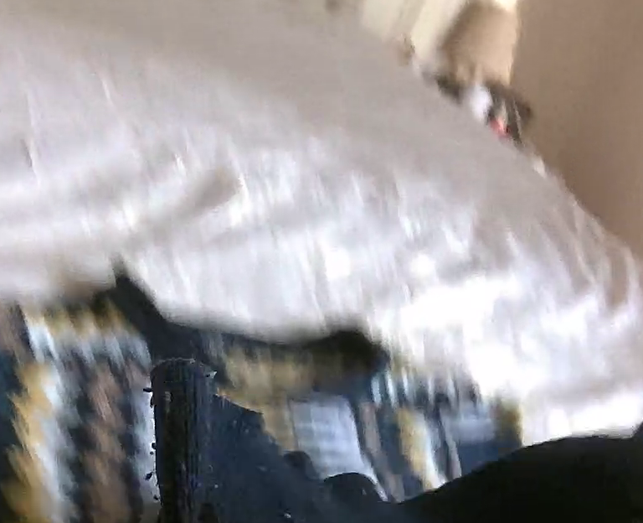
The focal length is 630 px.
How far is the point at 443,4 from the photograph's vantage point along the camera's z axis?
1.796 metres

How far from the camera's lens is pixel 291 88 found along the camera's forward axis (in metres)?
1.026

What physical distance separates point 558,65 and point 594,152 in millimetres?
329

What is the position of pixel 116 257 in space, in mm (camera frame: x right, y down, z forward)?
(-137, -4, 404)

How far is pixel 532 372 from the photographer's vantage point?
0.556m

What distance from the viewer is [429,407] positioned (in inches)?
16.26

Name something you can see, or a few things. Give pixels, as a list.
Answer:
- hem (257, 479)

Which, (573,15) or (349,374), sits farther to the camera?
(573,15)

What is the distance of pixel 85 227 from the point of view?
1.373ft

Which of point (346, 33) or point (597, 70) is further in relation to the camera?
point (597, 70)

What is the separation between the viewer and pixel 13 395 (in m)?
0.252

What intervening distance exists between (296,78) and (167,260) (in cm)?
73.5

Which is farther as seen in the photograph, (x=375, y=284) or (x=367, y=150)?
(x=367, y=150)

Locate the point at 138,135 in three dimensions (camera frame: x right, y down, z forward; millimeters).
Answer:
(-180, -132, 607)

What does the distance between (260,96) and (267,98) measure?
11mm

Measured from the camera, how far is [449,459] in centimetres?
37.7

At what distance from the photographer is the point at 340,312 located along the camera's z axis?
47.8 cm

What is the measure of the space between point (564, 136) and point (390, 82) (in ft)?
3.643
